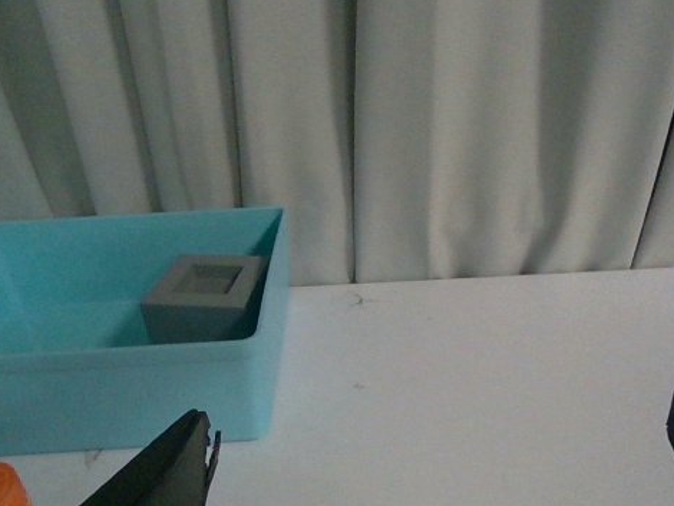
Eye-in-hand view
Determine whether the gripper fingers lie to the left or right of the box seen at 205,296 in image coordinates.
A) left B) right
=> B)
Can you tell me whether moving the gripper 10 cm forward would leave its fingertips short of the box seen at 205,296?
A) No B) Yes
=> B)
